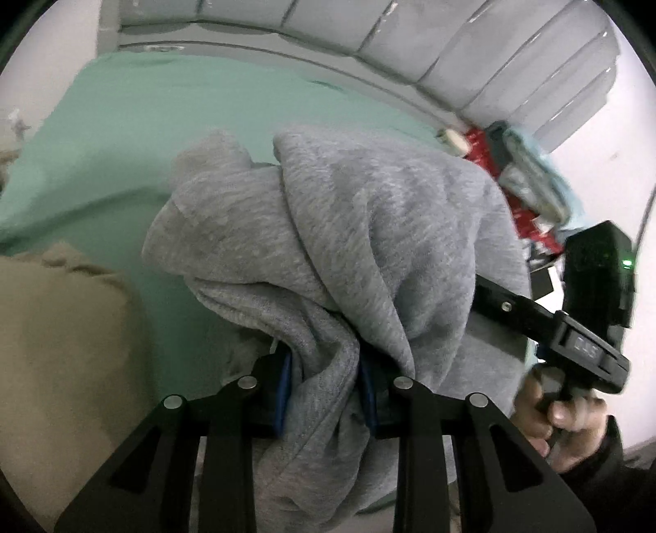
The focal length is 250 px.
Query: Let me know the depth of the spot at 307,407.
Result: Roughly 8.3 cm.
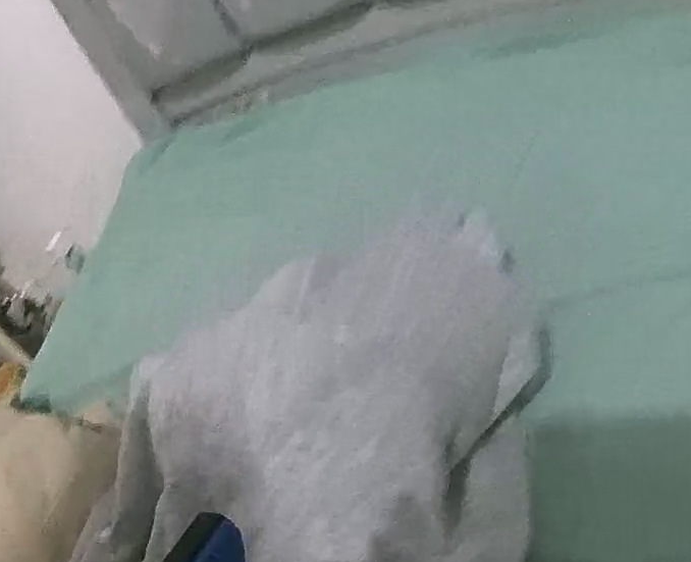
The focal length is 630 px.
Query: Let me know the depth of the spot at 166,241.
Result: Roughly 67.6 cm.
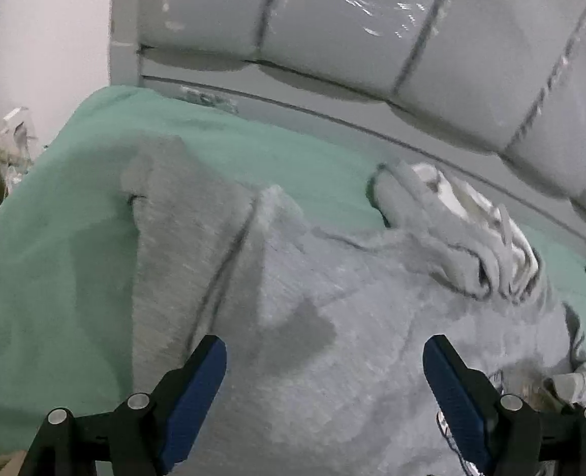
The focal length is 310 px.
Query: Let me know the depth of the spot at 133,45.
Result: Roughly 33.1 cm.
